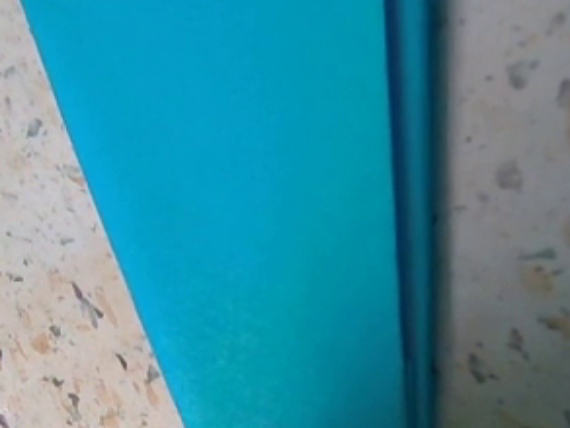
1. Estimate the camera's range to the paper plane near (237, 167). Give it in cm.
The distance from the camera to the paper plane near (237, 167) is 8.0 centimeters.
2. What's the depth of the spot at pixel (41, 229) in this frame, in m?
The estimated depth of the spot at pixel (41, 229) from the camera is 0.105 meters.
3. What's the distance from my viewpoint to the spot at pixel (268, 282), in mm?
The spot at pixel (268, 282) is at a depth of 80 millimeters.
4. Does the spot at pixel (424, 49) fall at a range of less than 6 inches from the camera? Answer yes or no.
yes
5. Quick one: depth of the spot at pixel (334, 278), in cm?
The camera sees the spot at pixel (334, 278) at a depth of 7.5 centimeters.
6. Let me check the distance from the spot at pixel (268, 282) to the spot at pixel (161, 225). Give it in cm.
The segment joining the spot at pixel (268, 282) and the spot at pixel (161, 225) has a length of 1.6 centimeters.
